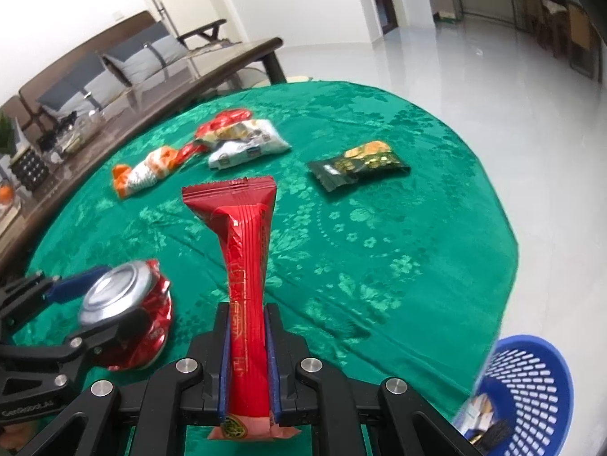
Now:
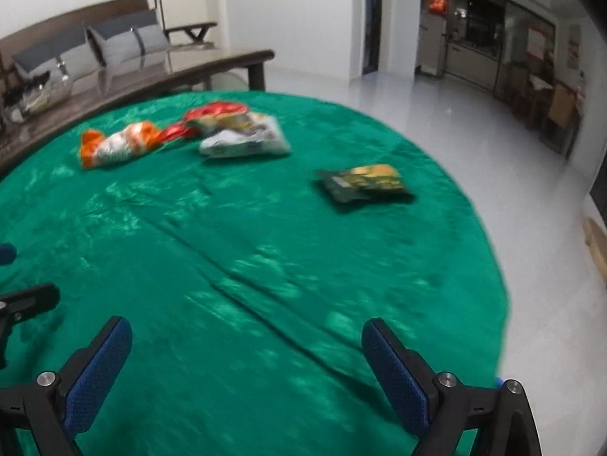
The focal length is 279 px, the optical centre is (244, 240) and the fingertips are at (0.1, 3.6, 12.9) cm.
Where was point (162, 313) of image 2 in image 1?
[182, 313]
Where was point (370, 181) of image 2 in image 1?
[359, 163]
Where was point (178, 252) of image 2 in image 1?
[195, 261]
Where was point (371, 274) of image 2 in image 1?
[354, 258]
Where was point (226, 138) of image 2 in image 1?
[228, 149]
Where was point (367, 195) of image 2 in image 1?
[354, 178]
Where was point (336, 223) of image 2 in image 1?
[326, 211]
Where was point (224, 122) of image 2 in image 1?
[224, 135]
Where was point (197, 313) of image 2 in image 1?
[207, 309]
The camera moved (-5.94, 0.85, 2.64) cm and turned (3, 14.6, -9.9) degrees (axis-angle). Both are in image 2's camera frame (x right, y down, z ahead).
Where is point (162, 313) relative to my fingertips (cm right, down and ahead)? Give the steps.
Match in image 1: (182, 313)
Lens distortion: small
With the camera's turn undone = (182, 313) rotated by (-3, -14.6, 9.9) degrees = (85, 317)
Shift in x = 85 - 162 = -77 px
Pixels from centre = 85 - 244 = -159 px
Depth = (focal length × move right - pixels from centre × move ahead) / shift = (279 × (-5.94) - (-159) × 2.64) / (-77) = (-1657.26 - (-419.76)) / (-77) = -1237.5 / (-77) = 16.1 cm
Right of the camera ≈ -5.1 cm
Down from the camera ≈ 4.5 cm
Offset = (right, down, depth) - fingertips = (-5.1, 4.5, 16.1) - (0.1, 3.6, 12.9) = (-5.2, 0.9, 3.2) cm
Between the fingers? no
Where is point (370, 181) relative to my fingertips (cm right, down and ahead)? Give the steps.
Match in image 1: (359, 163)
Lens distortion: significant, but it mostly cancels in the depth
With the camera's turn undone = (359, 163) rotated by (-3, -14.6, 9.9) degrees = (291, 197)
Shift in x = 291 - 370 = -79 px
Pixels from centre = 291 - 244 = 47 px
Depth = (focal length × move right - pixels from centre × move ahead) / shift = (279 × (-5.94) - 47 × 2.64) / (-79) = (-1657.26 - 124.08) / (-79) = -1781.34 / (-79) = 22.5 cm
Right of the camera ≈ 11.1 cm
Down from the camera ≈ -5.2 cm
Offset = (right, down, depth) - fingertips = (11.1, -5.2, 22.5) - (0.1, 3.6, 12.9) = (11.0, -8.8, 9.6) cm
Between the fingers? no
